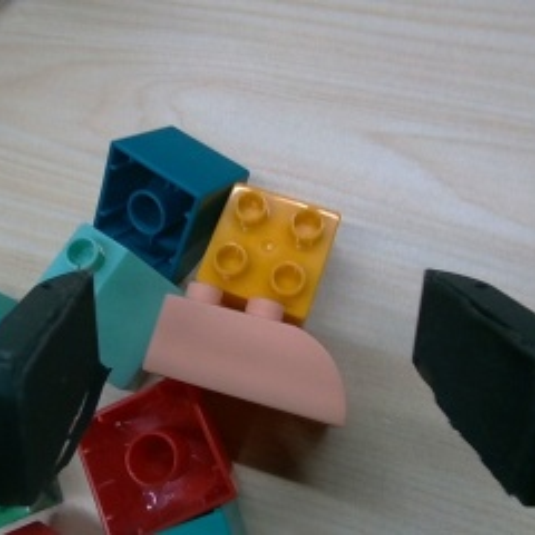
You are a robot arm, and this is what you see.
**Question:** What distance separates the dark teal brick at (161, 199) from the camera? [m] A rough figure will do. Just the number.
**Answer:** 0.14

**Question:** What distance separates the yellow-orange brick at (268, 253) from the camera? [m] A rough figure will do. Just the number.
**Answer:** 0.13

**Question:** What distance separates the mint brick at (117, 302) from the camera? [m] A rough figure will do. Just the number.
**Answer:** 0.13

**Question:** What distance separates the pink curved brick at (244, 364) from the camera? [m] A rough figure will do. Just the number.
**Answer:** 0.11

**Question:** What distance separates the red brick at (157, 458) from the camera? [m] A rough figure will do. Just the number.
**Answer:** 0.12

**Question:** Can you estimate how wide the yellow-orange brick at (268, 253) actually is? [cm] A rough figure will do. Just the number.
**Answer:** 3

